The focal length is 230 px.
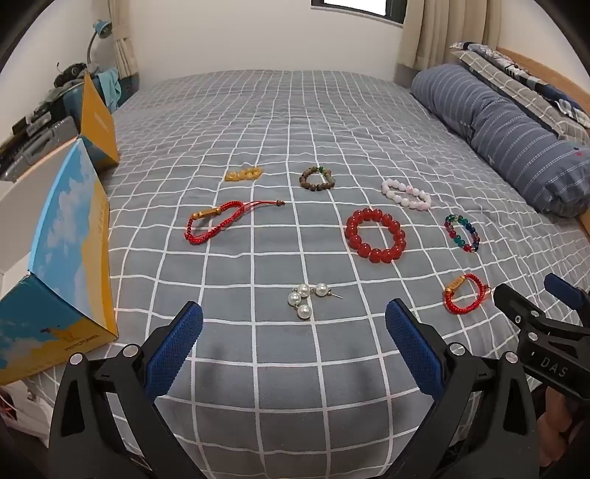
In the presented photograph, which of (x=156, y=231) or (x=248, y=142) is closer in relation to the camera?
(x=156, y=231)

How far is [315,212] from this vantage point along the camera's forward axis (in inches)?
10.31

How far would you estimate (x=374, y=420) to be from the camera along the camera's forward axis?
0.120 meters

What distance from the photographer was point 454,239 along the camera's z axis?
256 millimetres

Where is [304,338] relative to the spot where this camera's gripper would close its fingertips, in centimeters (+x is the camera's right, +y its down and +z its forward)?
(0.9, 4.2, 3.9)

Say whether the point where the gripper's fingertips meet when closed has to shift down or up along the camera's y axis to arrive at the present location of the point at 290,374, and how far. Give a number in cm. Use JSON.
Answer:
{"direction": "down", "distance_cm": 6.3}

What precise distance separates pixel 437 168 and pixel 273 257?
1.326 feet

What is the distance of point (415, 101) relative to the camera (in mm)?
798

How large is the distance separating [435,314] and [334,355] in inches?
4.29

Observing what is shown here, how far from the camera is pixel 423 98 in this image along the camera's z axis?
2.487 feet

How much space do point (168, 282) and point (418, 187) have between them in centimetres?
37.6

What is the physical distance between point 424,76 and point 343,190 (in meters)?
0.958

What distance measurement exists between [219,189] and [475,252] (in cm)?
36.8

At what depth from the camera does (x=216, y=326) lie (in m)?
0.172

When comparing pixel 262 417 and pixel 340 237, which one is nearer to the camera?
pixel 262 417

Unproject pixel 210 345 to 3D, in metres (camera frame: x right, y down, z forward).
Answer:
(-0.066, 0.082, 0.159)

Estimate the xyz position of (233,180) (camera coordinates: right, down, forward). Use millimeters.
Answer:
(-86, -89, 309)

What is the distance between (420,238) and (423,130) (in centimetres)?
56.8

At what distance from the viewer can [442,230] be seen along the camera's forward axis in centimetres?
26.4

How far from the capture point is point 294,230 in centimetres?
24.5

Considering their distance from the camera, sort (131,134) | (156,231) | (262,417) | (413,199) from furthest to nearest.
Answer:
1. (131,134)
2. (413,199)
3. (156,231)
4. (262,417)

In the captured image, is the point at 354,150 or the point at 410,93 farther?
the point at 410,93

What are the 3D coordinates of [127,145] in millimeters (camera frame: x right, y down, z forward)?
(-438, -254, 436)

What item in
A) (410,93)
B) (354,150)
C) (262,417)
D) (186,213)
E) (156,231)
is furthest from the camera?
(410,93)

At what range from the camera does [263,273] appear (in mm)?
211

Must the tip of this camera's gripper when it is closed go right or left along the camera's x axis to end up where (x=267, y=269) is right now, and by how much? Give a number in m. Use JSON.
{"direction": "left", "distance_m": 0.024}

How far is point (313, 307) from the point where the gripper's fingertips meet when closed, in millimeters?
65
